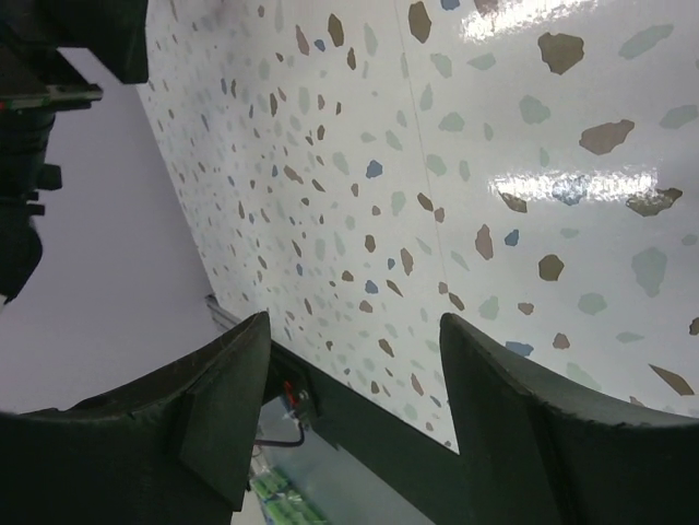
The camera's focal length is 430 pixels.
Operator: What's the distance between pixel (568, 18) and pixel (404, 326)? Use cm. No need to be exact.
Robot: approx 23 cm
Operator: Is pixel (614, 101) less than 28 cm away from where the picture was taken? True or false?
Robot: True.
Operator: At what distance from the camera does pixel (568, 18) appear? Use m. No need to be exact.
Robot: About 0.16 m.
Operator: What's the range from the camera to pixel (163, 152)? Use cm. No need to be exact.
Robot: The depth is 69 cm.
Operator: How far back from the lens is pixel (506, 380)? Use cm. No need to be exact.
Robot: Approximately 9 cm.
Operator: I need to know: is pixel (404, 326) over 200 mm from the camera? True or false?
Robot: True.
